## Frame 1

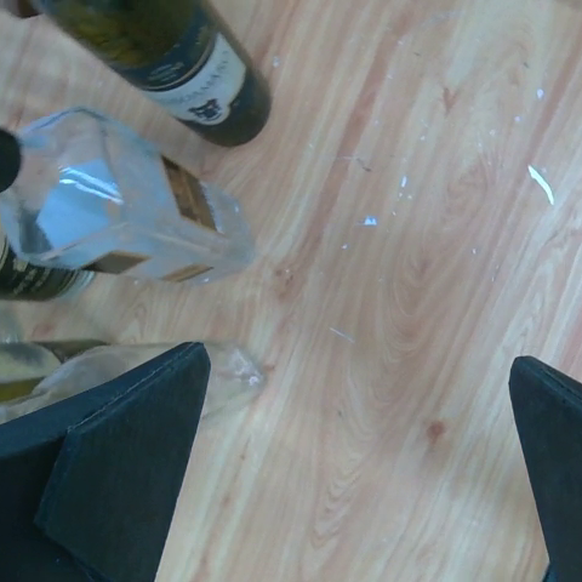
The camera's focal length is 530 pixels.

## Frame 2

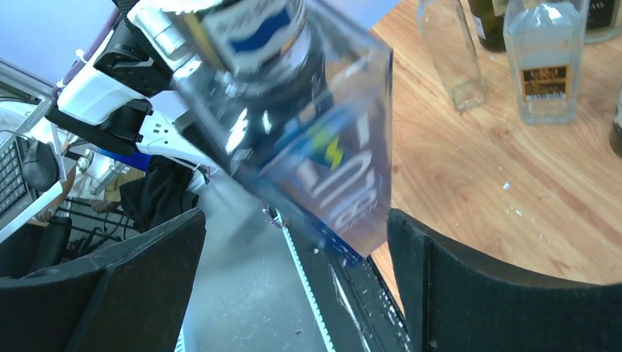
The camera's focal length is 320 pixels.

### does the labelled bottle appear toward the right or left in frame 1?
left

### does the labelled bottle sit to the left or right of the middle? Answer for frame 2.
right

